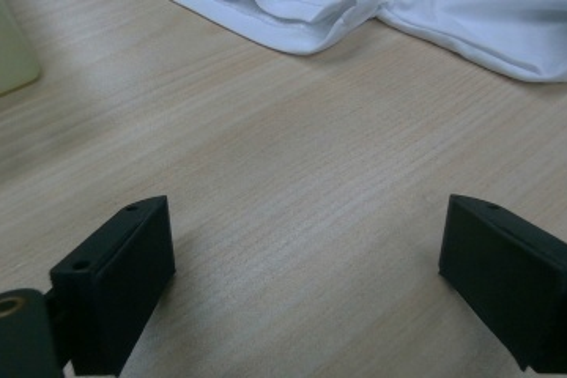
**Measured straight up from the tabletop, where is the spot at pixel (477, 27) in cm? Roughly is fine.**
Approx. 0 centimetres.

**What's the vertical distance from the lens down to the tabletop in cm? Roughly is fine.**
Approx. 11 centimetres.

